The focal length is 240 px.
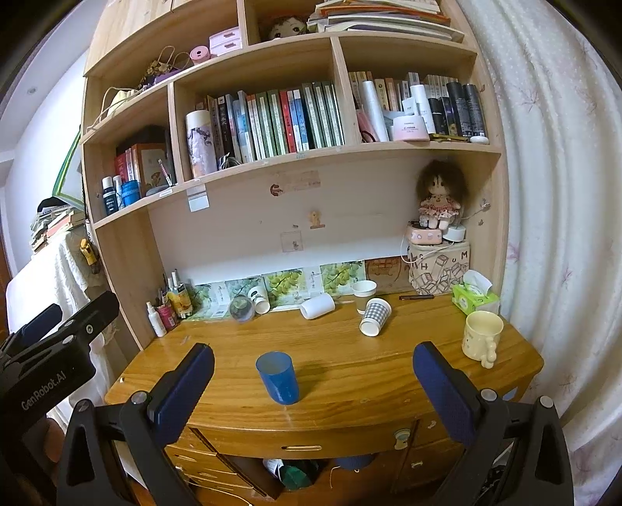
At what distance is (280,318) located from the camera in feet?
2.460

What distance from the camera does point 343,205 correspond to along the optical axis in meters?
0.755

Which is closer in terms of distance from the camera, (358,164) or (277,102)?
(277,102)

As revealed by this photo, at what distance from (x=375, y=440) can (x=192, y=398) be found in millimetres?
442

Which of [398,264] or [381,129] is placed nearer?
[381,129]

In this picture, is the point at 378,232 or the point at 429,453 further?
the point at 378,232

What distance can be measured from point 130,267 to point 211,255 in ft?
1.031

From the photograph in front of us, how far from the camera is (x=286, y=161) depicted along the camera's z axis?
1.425ft

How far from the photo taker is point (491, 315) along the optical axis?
430 mm

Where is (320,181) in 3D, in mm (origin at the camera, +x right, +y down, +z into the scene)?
(18, -297, 727)

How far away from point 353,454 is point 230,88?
986 millimetres

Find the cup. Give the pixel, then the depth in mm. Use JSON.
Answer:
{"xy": [278, 376], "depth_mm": 388}

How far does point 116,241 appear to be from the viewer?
0.587 metres

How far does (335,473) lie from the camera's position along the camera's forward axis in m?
0.788

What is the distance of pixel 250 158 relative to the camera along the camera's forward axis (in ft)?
1.816

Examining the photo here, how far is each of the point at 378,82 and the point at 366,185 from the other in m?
0.339

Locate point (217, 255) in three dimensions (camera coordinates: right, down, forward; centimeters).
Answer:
(-35.7, -7.1, 82.9)

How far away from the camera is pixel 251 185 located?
73.6 centimetres
